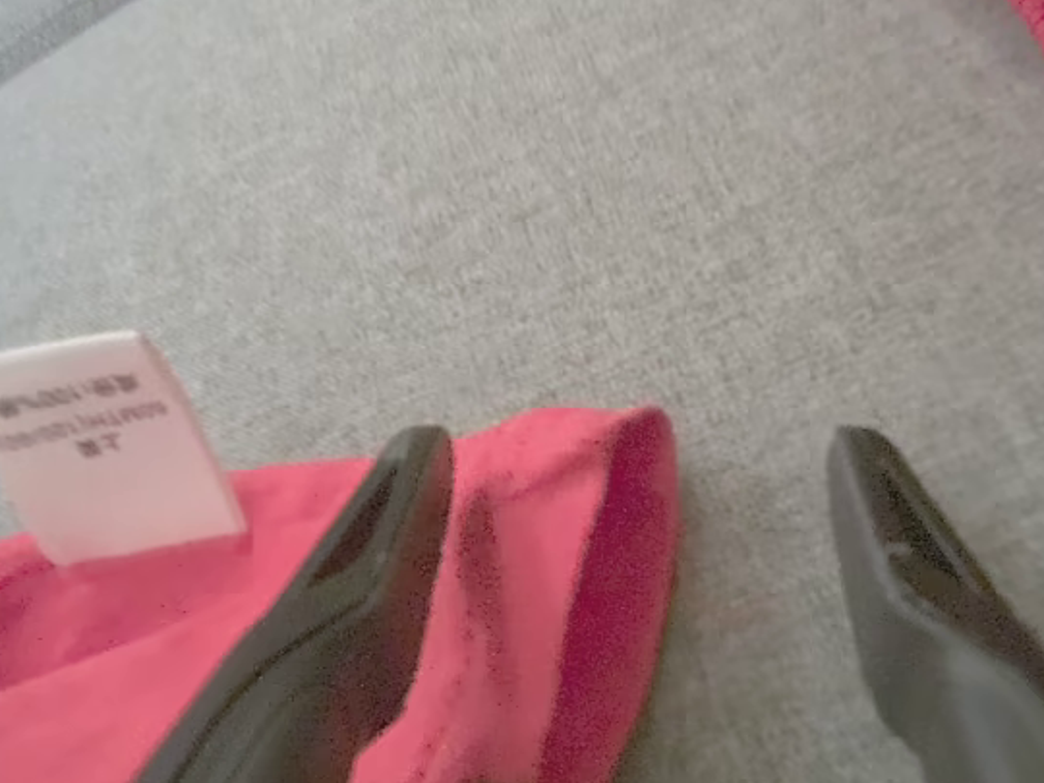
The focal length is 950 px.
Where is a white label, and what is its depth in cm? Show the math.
Pixel: (78, 412)
Endpoints: (43, 345), (146, 548)
Span in pixels = √((146 − 43)² + (548 − 345)²) = 228 px
Real span ≈ 3.0 cm
Distance from the camera = focal length × real span ÷ span in pixels = 950 × 3.0 ÷ 228 = 12.5 cm
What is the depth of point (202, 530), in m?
0.127
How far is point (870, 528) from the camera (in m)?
0.090
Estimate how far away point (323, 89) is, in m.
0.200
